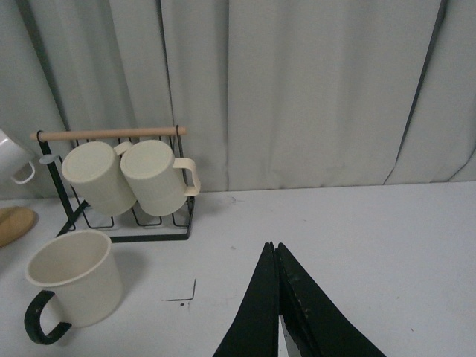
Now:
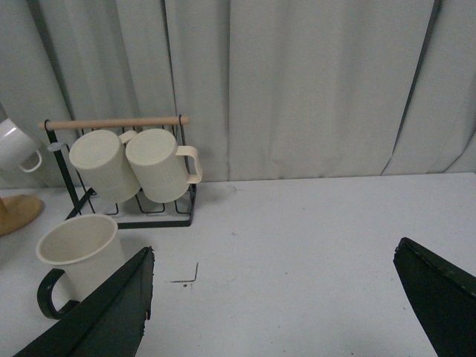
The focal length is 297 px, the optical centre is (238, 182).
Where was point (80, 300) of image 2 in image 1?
[71, 324]
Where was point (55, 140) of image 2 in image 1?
[48, 151]
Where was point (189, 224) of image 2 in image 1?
[187, 238]
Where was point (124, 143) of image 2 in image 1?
[119, 155]
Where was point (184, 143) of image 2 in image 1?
[181, 154]
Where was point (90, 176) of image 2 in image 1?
[83, 190]
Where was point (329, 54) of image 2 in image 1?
[331, 62]
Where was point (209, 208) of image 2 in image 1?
[207, 220]
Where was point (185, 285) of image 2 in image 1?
[182, 304]
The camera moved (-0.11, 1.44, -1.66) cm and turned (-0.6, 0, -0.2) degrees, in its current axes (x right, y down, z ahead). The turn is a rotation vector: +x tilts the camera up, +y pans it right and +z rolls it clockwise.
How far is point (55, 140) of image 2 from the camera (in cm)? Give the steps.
Match in image 1: (48, 151)
Lens distortion: small
With the camera's turn undone = (48, 151) rotated by (0.6, 0, 0.2) degrees = (48, 147)
Disparity in x = 48 − 55 = -7 px, too small to triangulate
Depth ≈ 49.4 cm
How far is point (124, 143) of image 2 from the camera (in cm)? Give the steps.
Match in image 1: (119, 155)
Lens distortion: small
With the camera's turn undone = (119, 155) rotated by (0.6, 0, 0.2) degrees = (119, 151)
Disparity in y = 151 − 143 = 8 px, too small to triangulate
Depth ≈ 45.1 cm
